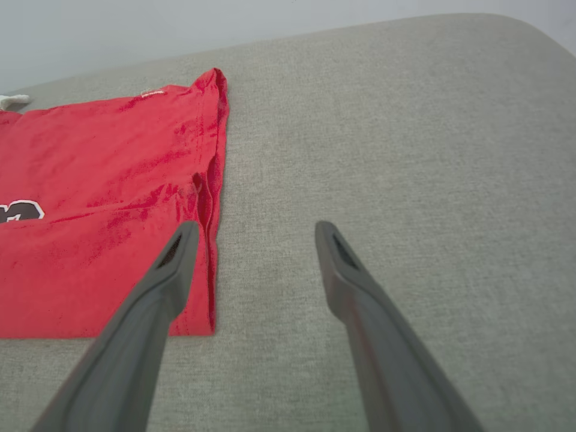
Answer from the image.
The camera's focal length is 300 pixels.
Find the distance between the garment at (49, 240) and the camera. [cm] Approx. 19.2 cm
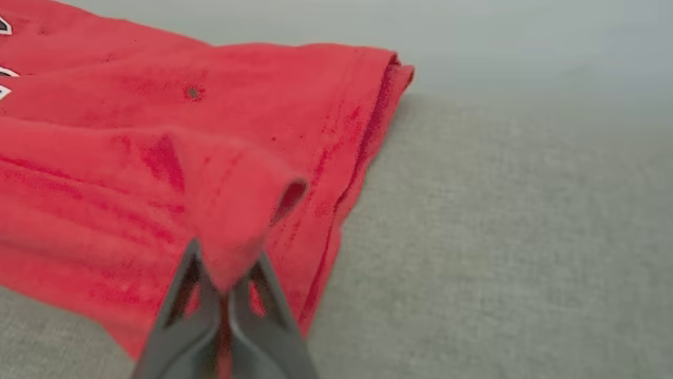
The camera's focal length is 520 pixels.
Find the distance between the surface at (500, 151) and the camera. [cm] Approx. 24.7 cm
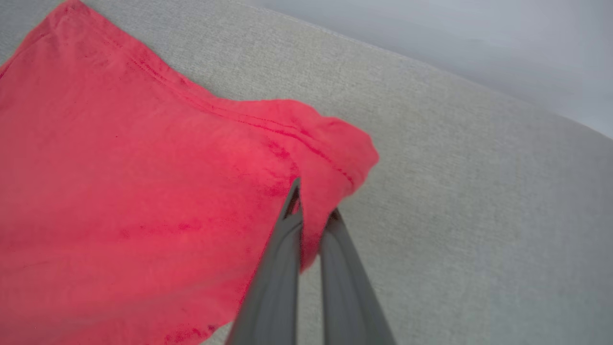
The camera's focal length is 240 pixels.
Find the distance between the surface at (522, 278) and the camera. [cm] Approx. 19.9 cm
